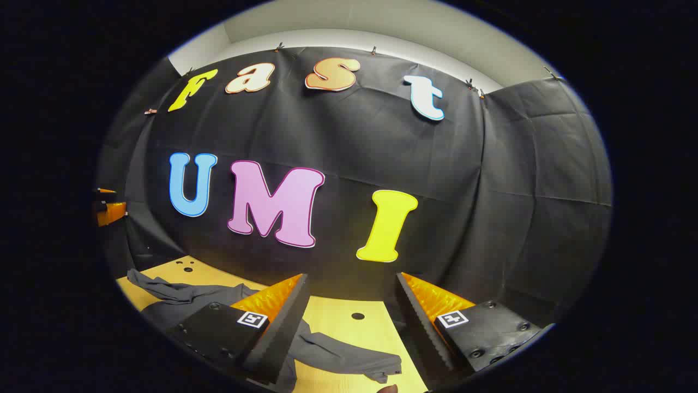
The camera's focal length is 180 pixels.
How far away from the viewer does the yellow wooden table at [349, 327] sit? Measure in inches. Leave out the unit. 18.9
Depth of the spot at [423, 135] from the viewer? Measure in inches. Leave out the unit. 23.7
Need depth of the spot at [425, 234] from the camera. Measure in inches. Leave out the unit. 24.8
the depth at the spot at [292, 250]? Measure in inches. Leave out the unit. 23.5
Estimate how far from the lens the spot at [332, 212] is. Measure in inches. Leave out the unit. 22.9
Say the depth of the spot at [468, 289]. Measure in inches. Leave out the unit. 20.9
